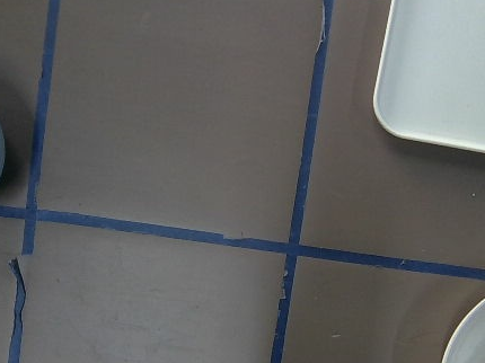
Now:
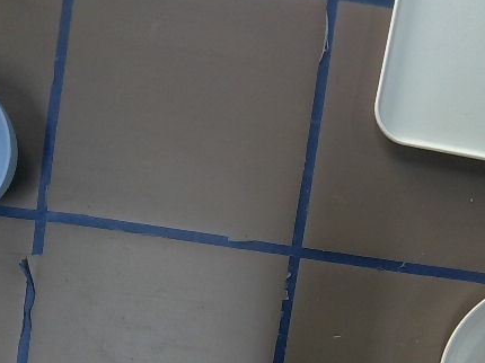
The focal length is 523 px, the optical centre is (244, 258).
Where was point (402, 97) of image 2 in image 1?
[401, 89]
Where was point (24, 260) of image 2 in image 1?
[14, 260]
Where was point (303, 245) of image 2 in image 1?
[301, 242]
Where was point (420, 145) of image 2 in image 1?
[420, 139]
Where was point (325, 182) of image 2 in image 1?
[322, 177]
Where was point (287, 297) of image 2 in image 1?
[284, 295]
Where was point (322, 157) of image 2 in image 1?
[319, 151]
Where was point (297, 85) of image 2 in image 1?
[292, 77]
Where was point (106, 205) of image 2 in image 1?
[97, 203]
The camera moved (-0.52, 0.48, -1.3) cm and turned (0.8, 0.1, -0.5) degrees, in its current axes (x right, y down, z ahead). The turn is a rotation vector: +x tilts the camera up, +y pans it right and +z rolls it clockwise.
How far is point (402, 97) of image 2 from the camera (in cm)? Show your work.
Same point in image 1: (401, 89)
Lens distortion: small
Without the rotation = (401, 89) rotated by (-0.8, -0.1, 0.5) degrees = (401, 98)
Parallax in x = 401 - 402 = -1 px, too small to triangulate
Estimated depth ~ 48.0 cm
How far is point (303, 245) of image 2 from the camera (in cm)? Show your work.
Same point in image 1: (301, 242)
Lens distortion: small
Without the rotation = (301, 242) rotated by (-0.8, -0.1, 0.5) degrees = (300, 250)
Parallax in y = 250 - 245 = 5 px, too small to triangulate
Estimated depth ~ 49.1 cm
